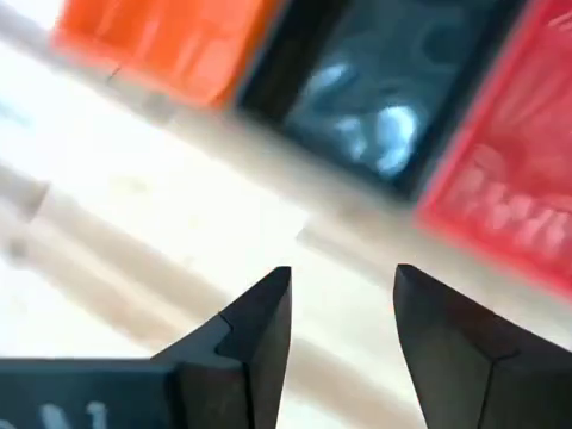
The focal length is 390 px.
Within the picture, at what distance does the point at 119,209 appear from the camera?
35.5cm

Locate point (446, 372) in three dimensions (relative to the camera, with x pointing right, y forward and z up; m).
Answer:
(0.031, 0.072, -0.030)

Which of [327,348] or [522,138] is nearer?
[522,138]

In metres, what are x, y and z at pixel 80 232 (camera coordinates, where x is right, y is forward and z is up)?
(-0.191, 0.365, -0.017)

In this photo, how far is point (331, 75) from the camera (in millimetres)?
264

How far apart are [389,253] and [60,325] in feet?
1.021

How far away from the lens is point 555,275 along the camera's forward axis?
0.754ft

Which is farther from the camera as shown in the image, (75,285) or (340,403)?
(75,285)

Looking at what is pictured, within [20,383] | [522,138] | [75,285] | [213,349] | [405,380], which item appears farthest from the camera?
[75,285]

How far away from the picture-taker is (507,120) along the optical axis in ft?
0.799

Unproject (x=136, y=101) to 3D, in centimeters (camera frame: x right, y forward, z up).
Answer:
(-13.5, 35.3, 10.2)

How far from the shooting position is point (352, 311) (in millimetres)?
304

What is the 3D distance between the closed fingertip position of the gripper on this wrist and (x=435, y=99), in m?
0.186

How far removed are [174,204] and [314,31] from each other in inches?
7.27

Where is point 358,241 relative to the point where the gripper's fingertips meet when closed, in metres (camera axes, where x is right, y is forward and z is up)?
(0.042, 0.195, -0.002)

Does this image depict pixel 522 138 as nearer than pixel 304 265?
Yes

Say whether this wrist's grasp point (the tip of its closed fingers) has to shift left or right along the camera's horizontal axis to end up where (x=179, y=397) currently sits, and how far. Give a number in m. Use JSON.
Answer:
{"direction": "left", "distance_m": 0.025}

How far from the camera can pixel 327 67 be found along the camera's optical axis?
26.4 centimetres

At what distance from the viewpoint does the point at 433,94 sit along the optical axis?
24.7 cm

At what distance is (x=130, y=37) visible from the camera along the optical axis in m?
0.261

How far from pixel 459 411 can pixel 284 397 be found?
27.7 cm

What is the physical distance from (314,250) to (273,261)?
0.035 meters

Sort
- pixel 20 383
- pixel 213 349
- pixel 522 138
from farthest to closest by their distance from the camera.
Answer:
1. pixel 522 138
2. pixel 213 349
3. pixel 20 383

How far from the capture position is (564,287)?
0.748 feet

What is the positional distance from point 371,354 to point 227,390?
0.276 meters

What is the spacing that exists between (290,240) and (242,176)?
6.7 cm

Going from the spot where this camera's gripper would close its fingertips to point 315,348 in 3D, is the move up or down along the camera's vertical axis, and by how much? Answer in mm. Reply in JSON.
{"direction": "down", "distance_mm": 90}
